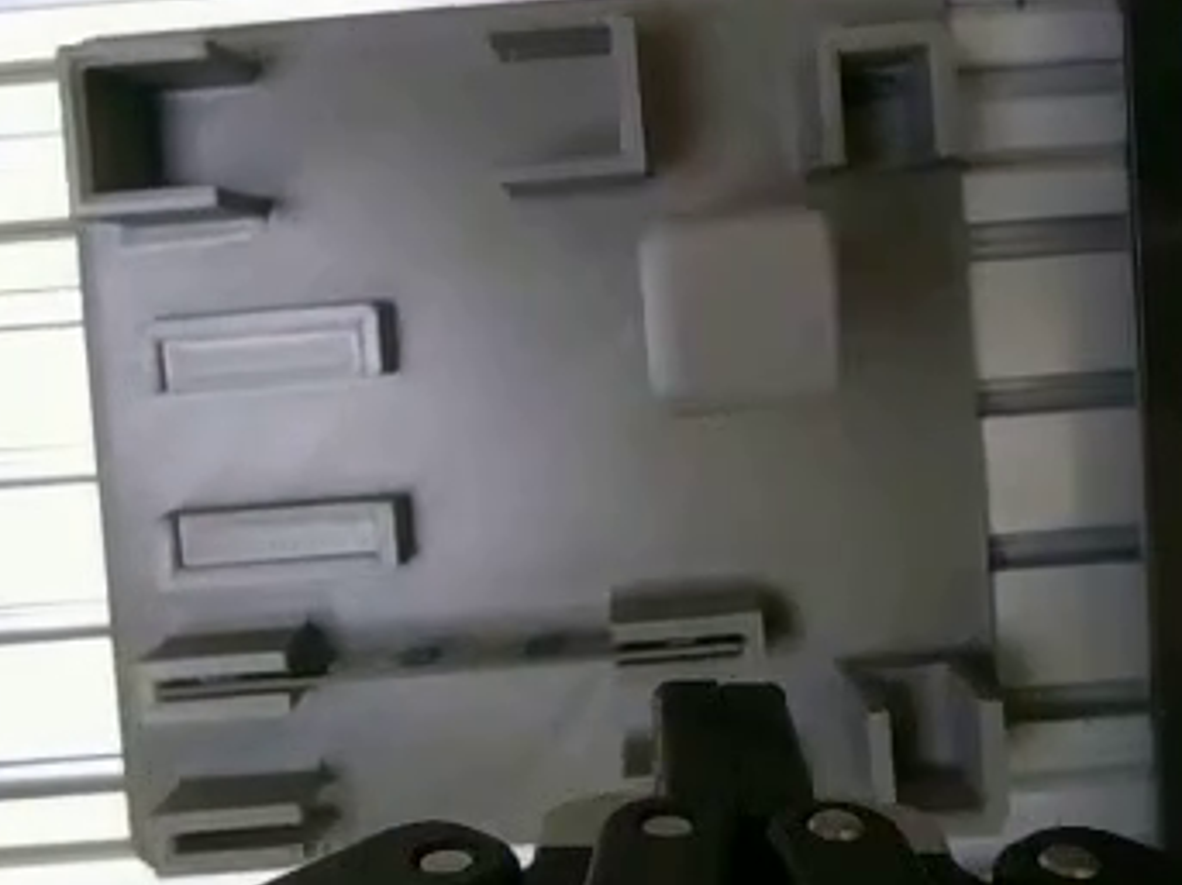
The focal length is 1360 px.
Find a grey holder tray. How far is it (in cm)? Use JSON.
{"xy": [532, 335], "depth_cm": 33.1}
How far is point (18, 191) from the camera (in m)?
0.339
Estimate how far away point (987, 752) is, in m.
0.300
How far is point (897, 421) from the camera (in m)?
0.335
